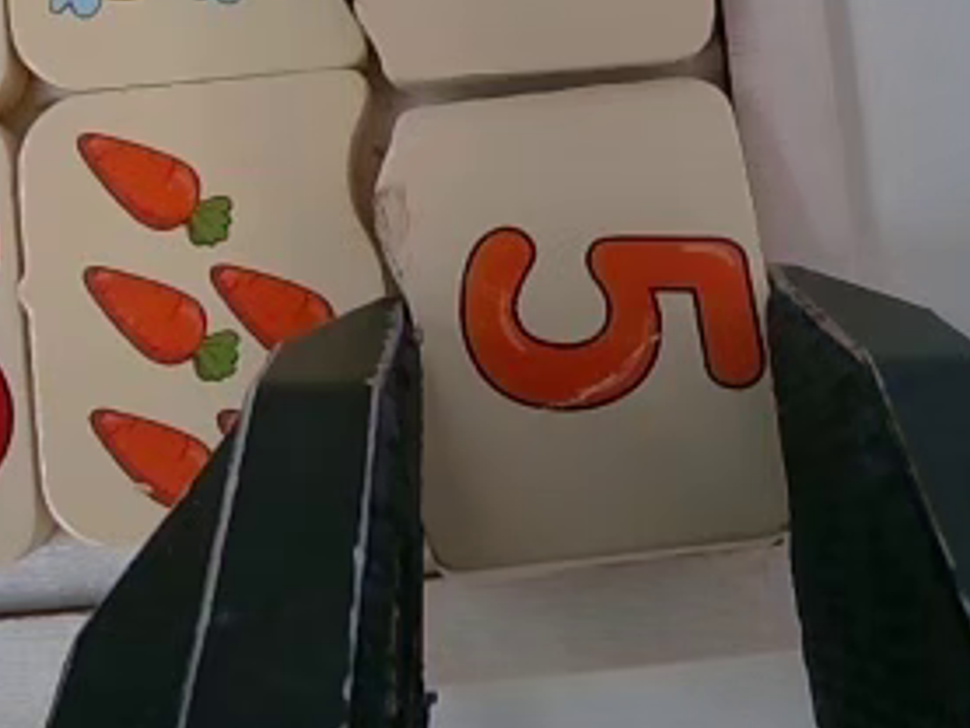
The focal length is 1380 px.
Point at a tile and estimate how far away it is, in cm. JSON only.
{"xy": [572, 253], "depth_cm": 10.1}
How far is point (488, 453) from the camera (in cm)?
10.0
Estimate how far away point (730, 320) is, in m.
0.099
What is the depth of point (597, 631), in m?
0.107
